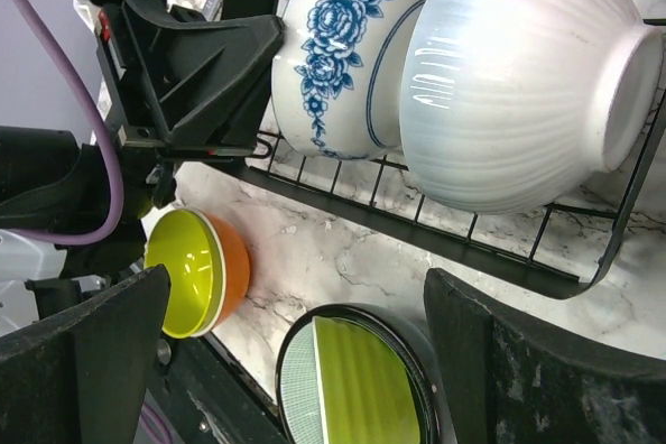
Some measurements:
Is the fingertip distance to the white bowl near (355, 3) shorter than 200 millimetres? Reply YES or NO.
YES
